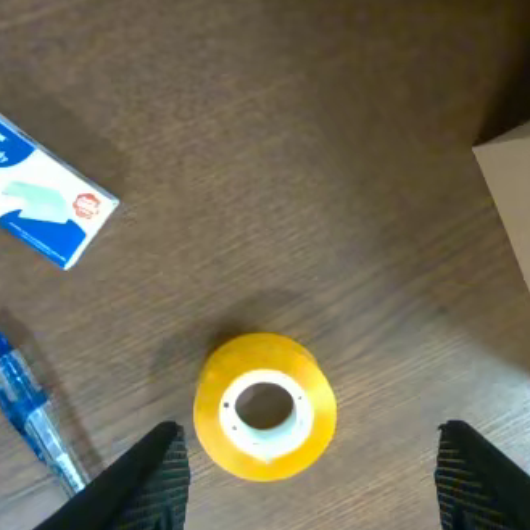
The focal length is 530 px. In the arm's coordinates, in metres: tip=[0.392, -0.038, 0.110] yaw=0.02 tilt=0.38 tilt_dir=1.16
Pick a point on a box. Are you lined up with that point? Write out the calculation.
Box: at (4, 174)
Going straight down, the gripper lands at: (266, 312)
Error right in the image ≈ -0.091 m
Error up in the image ≈ 0.054 m
Image right, in the arm's axes = (cos(yaw), sin(yaw)) = (cos(0.02), sin(0.02)) = (1.000, 0.020)
Image up, in the arm's axes = (-sin(yaw), cos(yaw)) = (-0.020, 1.000)
Move = error right × image right + error up × image up = -0.091 × (1.000, 0.020) + 0.054 × (-0.020, 1.000) = (-0.092, 0.052) m
New position = tip + move = (0.392, -0.038) + (-0.092, 0.052) = (0.300, 0.014) m
Length of the move = √((-0.092)² + 0.052²) = 0.106 m
Lined up (within 0.02 m)? 0.106 ≥ 0.02, so no
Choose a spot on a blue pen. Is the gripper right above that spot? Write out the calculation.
Blue pen: at (21, 397)
Going straight down, the gripper lands at: (266, 312)
Error right in the image ≈ -0.092 m
Error up in the image ≈ -0.027 m
Image right, in the arm's axes = (cos(yaw), sin(yaw)) = (cos(0.02), sin(0.02)) = (1.000, 0.020)
Image up, in the arm's axes = (-sin(yaw), cos(yaw)) = (-0.020, 1.000)
Move = error right × image right + error up × image up = -0.092 × (1.000, 0.020) + (-0.027) × (-0.020, 1.000) = (-0.091, -0.029) m
New position = tip + move = (0.392, -0.038) + (-0.091, -0.029) = (0.301, -0.067) m
Length of the move = √((-0.091)² + (-0.029)²) = 0.096 m
Lined up (within 0.02 m)? 0.096 ≥ 0.02, so no
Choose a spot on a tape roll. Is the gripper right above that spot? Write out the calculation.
Tape roll: at (265, 455)
Going straight down, the gripper lands at: (266, 312)
Error right in the image ≈ -0.002 m
Error up in the image ≈ -0.053 m
Image right, in the arm's axes = (cos(yaw), sin(yaw)) = (cos(0.02), sin(0.02)) = (1.000, 0.020)
Image up, in the arm's axes = (-sin(yaw), cos(yaw)) = (-0.020, 1.000)
Move = error right × image right + error up × image up = -0.002 × (1.000, 0.020) + (-0.053) × (-0.020, 1.000) = (-0.001, -0.053) m
New position = tip + move = (0.392, -0.038) + (-0.001, -0.053) = (0.391, -0.091) m
Length of the move = √((-0.001)² + (-0.053)²) = 0.053 m
Lined up (within 0.02 m)? 0.053 ≥ 0.02, so no
